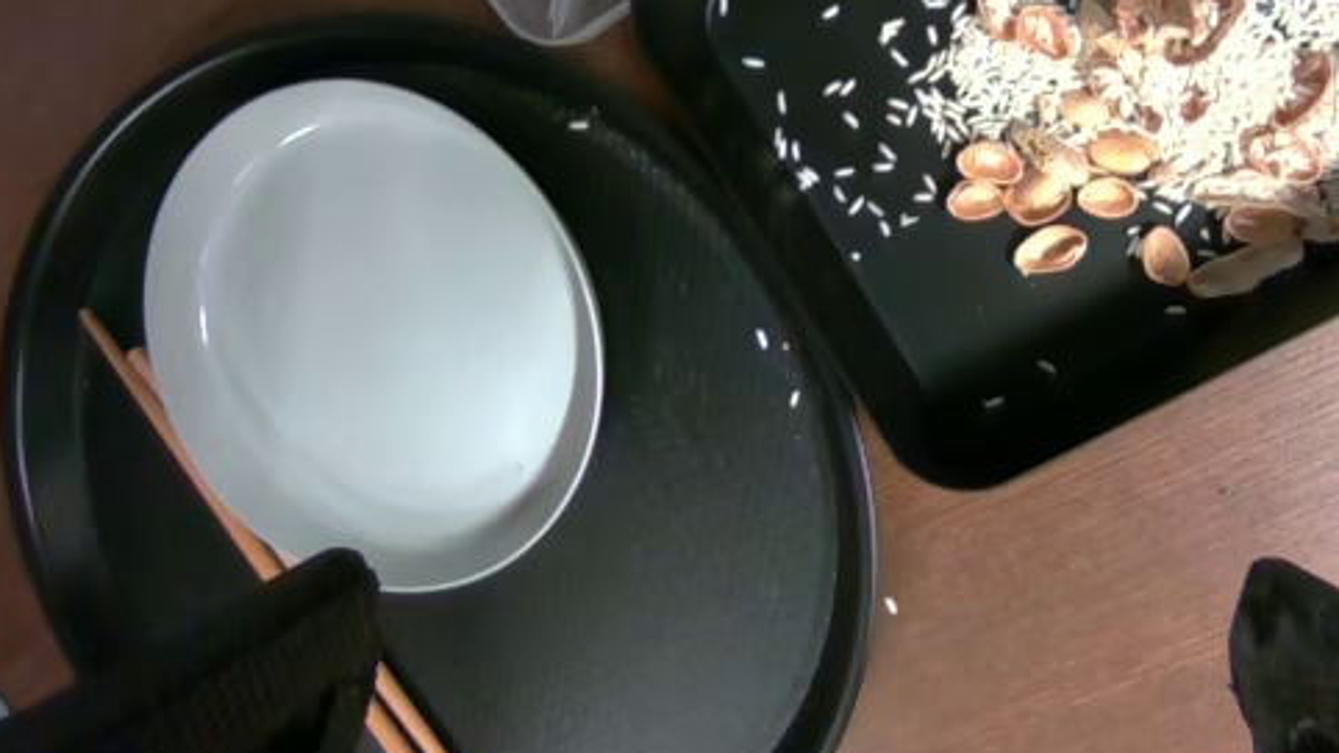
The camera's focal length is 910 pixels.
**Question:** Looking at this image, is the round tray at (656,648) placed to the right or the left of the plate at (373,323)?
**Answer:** right

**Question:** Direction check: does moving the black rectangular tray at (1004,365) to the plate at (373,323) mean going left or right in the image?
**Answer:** left

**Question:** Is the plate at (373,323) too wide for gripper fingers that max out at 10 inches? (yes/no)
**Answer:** no

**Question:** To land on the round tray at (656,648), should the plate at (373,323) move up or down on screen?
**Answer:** down

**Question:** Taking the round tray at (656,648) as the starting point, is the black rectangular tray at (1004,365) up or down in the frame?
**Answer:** up

